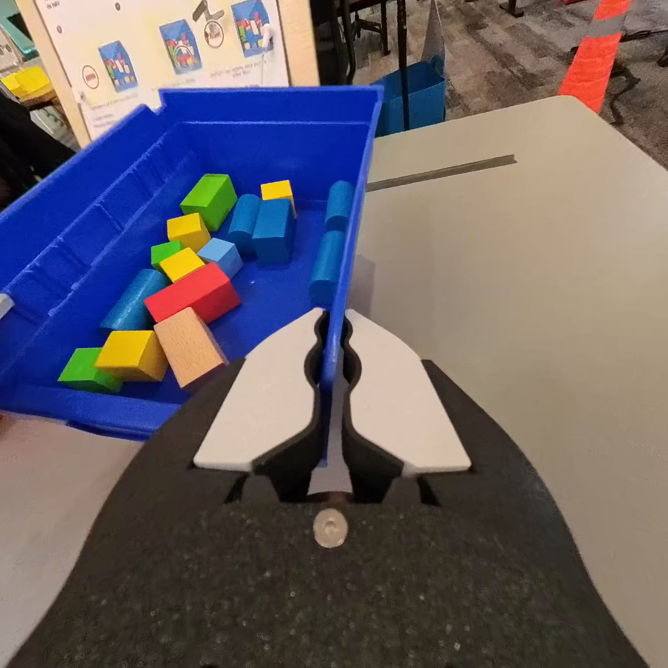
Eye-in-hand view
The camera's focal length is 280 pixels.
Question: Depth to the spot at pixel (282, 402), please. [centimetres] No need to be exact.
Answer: 8 cm

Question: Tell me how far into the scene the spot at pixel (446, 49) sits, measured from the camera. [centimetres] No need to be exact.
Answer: 268 cm

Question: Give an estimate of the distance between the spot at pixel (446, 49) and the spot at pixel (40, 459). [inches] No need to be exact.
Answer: 156 in

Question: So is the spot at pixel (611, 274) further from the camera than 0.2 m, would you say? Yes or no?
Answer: yes

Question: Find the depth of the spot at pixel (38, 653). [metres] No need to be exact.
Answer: 0.04 m

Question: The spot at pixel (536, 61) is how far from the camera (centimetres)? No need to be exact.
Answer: 210 cm

